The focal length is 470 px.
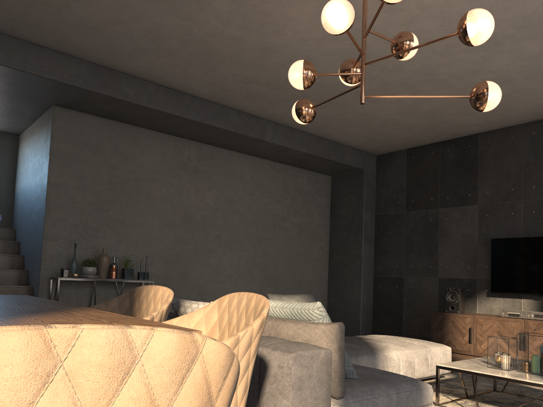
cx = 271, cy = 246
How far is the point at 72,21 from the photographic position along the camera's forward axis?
13.4 ft

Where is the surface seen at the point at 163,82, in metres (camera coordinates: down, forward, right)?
(-1.85, 5.28, -1.22)

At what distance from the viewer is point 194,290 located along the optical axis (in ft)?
21.0

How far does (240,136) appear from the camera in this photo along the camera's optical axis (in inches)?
244

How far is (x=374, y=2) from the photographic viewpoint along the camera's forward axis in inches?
143

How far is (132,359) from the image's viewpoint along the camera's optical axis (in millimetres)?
402

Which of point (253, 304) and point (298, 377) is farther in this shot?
point (298, 377)

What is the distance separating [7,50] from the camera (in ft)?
14.3

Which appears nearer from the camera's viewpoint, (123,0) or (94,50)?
(123,0)

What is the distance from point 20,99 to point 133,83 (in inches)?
50.0

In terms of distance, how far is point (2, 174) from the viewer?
21.1 ft

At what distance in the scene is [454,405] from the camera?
345 centimetres

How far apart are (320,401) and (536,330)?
4.29 meters

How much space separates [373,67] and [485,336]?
3.47 meters

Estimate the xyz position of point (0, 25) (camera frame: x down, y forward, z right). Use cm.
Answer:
(-198, 420, -243)

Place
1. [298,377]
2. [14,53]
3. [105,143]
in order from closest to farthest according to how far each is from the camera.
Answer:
1. [298,377]
2. [14,53]
3. [105,143]

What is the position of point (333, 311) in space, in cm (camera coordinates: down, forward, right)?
(111, 796, 106)

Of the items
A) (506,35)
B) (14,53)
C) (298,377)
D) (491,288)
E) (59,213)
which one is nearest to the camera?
(298,377)

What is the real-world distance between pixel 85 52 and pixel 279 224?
3.76 m

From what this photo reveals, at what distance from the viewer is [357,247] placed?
7.68 meters

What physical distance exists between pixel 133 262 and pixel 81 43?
8.37ft

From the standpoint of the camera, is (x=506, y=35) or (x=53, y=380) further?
(x=506, y=35)

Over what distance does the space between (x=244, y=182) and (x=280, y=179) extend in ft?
2.36
